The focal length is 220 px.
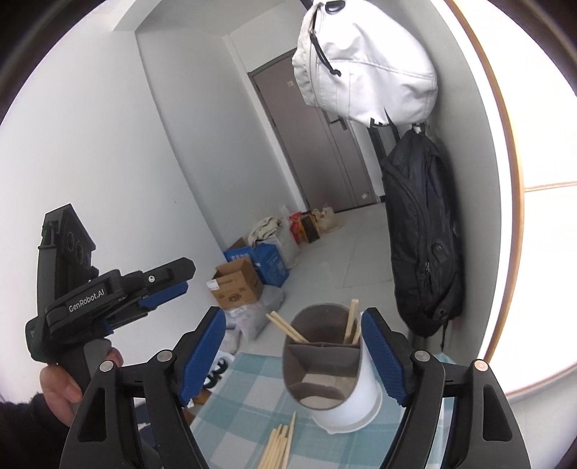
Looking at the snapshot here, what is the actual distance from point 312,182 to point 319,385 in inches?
99.00

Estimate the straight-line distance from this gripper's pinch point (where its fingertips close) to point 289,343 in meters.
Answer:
0.175

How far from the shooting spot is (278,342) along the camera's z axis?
106.5 cm

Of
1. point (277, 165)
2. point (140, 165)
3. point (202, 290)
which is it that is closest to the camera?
point (140, 165)

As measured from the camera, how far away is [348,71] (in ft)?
0.781

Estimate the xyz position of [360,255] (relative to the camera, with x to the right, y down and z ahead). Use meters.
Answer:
(0.459, 0.044, 1.514)

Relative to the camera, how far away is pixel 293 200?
260.6 cm

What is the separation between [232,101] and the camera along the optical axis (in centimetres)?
183.0

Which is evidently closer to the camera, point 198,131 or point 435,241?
point 435,241

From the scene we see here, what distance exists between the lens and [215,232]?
149.5 cm

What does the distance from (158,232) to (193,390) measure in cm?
124.9

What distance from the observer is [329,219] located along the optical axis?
2094 millimetres

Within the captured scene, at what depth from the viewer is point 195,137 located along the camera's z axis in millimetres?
1403

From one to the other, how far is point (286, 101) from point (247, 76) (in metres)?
0.601

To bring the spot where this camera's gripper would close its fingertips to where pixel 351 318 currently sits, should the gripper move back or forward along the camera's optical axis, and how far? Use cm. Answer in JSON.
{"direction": "forward", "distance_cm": 10.6}

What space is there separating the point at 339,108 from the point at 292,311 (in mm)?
1123

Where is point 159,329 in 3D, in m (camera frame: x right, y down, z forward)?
(-0.720, 0.427, 0.967)

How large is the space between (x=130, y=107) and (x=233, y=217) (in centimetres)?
115.8

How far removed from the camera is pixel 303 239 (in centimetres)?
210.2

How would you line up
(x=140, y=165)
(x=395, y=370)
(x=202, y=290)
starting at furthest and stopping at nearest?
1. (x=202, y=290)
2. (x=140, y=165)
3. (x=395, y=370)

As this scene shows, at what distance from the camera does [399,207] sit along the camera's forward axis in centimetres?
35.0

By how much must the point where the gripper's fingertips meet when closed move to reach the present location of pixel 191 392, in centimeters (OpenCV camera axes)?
(-4.0, 1.8, -6.4)

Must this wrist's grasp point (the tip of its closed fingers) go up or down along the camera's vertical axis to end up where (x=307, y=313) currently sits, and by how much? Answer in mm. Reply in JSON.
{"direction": "down", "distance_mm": 47}

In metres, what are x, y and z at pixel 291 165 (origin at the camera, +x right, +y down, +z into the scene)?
(-0.040, -1.001, 2.519)

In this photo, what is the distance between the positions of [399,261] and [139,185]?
1.277 meters

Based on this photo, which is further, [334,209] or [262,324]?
[334,209]

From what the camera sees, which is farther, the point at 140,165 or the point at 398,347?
the point at 140,165
